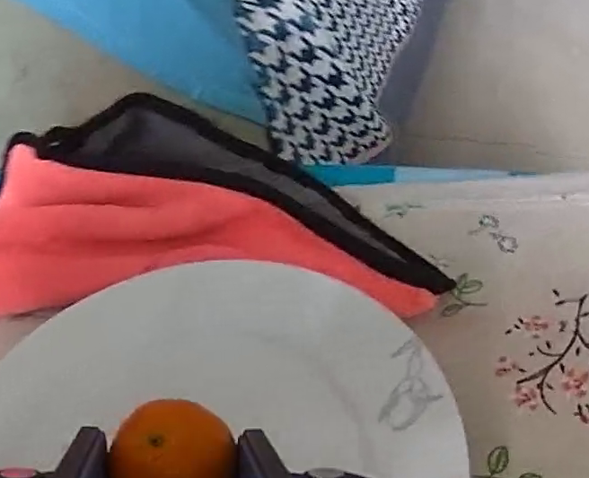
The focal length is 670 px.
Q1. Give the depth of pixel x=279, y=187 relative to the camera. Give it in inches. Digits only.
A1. 11.7

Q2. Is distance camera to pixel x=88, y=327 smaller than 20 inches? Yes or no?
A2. yes

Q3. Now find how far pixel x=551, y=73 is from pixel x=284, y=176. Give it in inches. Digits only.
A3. 30.7

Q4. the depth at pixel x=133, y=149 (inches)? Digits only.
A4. 13.2

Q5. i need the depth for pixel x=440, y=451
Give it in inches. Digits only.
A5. 8.0

